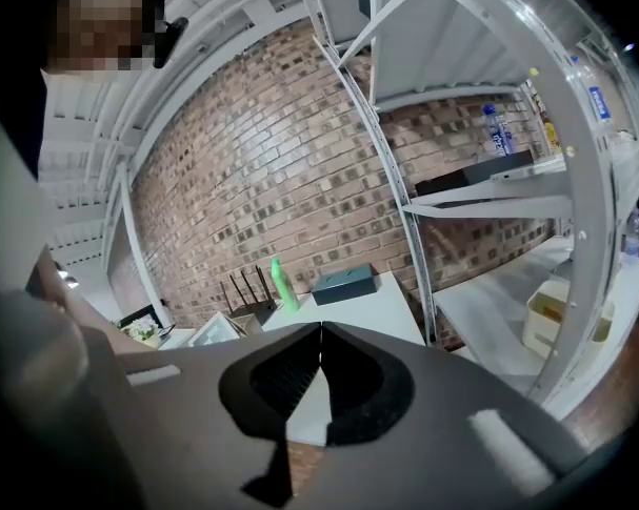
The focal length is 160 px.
From this vantage point, how far off is the spot at pixel 407,147 in cm? Leave out the unit.
Answer:
51.2
From this vantage point, how far off is the spot at pixel 415,282 in cm? Leave out the unit.
Answer:
64.5
From this vantage point, how far off is the spot at pixel 370,281 in cm? Leave out the unit.
Answer:
54.0
